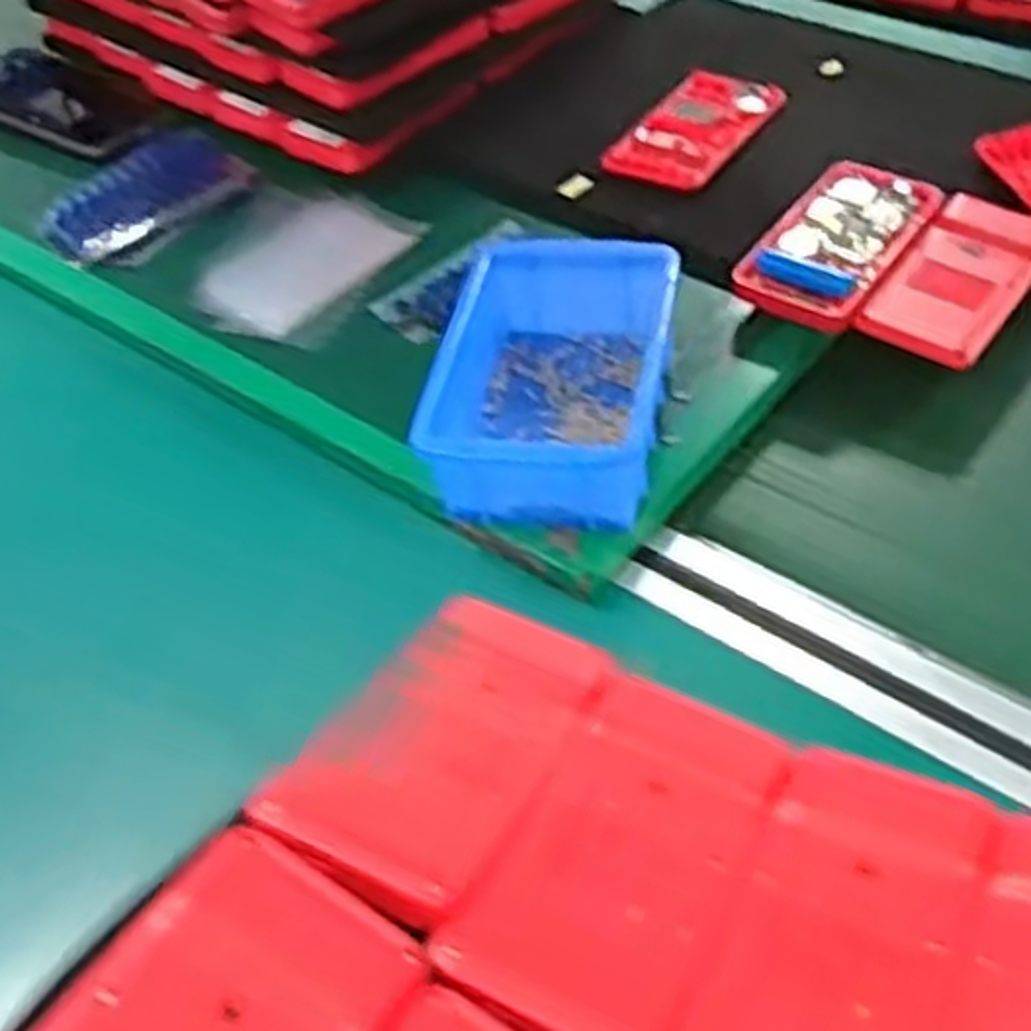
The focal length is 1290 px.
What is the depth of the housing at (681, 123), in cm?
75.5
